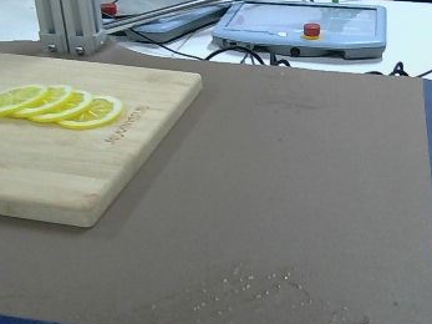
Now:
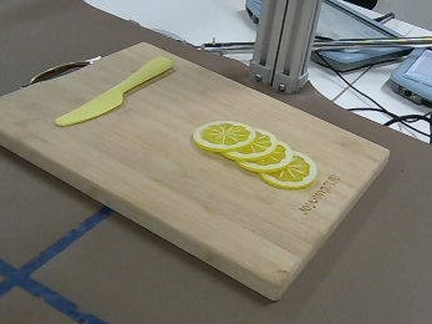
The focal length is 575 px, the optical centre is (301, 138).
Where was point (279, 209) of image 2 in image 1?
[83, 146]
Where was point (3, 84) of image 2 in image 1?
out of view
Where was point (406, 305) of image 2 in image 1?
[234, 193]
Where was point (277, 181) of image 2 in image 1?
[77, 123]
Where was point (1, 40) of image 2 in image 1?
out of view
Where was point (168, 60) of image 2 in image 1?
out of view
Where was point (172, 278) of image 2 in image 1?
out of view
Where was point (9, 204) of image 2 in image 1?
out of view
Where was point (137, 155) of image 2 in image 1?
out of view
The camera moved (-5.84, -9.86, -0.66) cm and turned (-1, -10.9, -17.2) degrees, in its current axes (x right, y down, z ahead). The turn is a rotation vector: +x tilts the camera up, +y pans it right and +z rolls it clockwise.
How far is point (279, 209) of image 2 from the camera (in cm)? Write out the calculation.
Same point in image 1: (83, 146)
Lens distortion: small
Corrected for the turn = (83, 146) rotated by (1, 10.9, 17.2) degrees = (208, 90)
Disparity in y = 90 - 209 = -119 px
Pixels from centre = 90 - 138 = -48 px
Depth = (focal length * move down - pixels from centre * move ahead) / disparity = (575 * (-9.86) - (-48) * (-0.66)) / (-119) = (-5669.5 - 31.68) / (-119) = -5701.18 / (-119) = 47.9 cm
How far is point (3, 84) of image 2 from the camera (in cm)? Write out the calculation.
Same point in image 1: out of view, so can't triangulate
Depth ≈ 59.4 cm
